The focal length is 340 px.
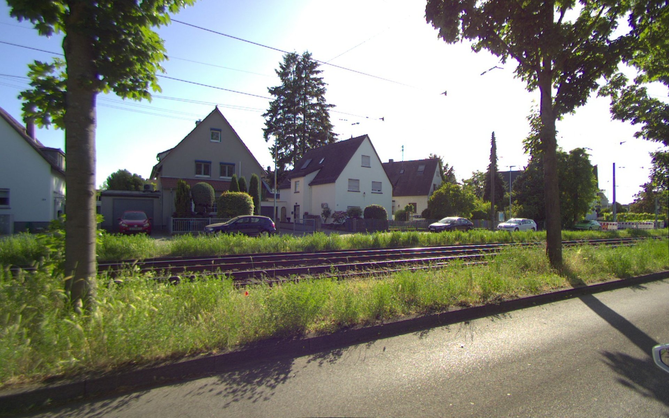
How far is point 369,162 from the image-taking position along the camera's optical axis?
3776 cm

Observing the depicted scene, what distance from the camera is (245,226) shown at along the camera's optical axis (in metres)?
20.1

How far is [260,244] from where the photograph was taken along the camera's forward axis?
12.8 metres

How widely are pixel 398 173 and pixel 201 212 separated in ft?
117

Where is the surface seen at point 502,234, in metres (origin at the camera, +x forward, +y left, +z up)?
(21.05, -10.15, -1.39)

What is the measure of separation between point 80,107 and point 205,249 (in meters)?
8.67

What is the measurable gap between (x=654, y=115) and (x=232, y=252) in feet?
60.1

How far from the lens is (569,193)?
1865 inches

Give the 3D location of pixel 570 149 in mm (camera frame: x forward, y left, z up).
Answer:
(47508, -32378, 8188)

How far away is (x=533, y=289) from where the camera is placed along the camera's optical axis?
20.6ft

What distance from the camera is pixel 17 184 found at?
22478 mm

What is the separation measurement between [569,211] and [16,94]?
55816mm

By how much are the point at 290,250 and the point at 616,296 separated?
32.2 feet

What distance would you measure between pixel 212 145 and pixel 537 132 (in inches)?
995

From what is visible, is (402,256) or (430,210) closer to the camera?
(402,256)

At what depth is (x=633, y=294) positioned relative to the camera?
262 inches

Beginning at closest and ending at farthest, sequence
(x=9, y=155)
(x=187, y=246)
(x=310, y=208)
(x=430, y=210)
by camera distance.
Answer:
(x=187, y=246), (x=9, y=155), (x=310, y=208), (x=430, y=210)

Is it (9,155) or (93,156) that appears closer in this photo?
(93,156)

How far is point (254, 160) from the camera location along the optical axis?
99.7 feet

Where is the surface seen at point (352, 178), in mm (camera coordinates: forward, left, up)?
(36258, -1605, 3347)

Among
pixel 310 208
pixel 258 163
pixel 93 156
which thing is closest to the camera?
pixel 93 156

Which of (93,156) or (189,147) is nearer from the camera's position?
(93,156)

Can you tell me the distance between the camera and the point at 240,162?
29.7m
